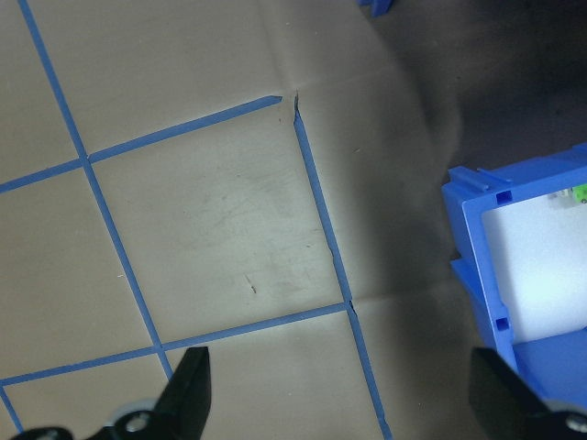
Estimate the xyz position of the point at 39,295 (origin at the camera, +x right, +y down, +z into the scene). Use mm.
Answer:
(-317, 93, 521)

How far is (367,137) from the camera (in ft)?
1.413

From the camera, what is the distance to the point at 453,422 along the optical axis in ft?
1.630

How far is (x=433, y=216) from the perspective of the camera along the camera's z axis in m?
0.443

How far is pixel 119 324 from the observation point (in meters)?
0.518

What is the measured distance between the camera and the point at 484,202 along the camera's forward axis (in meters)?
0.301

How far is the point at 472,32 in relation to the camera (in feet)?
1.302

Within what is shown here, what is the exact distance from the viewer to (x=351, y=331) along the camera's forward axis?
0.484 meters

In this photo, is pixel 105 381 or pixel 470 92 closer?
pixel 470 92

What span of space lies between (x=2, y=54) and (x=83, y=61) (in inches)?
3.69

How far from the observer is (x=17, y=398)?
0.564 metres

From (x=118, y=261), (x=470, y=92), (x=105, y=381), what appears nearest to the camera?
(x=470, y=92)

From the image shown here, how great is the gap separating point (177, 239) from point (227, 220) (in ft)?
0.212

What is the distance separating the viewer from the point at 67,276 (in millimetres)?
510

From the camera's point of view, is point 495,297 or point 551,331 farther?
point 551,331

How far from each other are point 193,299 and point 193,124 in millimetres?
201

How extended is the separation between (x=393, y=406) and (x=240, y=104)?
1.268ft

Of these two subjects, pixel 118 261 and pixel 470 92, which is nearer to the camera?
pixel 470 92

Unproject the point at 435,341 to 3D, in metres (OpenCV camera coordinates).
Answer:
(0.154, 0.136, 0.475)

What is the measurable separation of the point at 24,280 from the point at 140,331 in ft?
0.514

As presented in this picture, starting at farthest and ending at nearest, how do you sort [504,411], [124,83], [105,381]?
[105,381] > [124,83] > [504,411]

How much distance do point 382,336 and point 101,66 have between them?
42.4 cm

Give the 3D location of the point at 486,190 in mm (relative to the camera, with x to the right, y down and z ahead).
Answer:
(140, -22, 313)
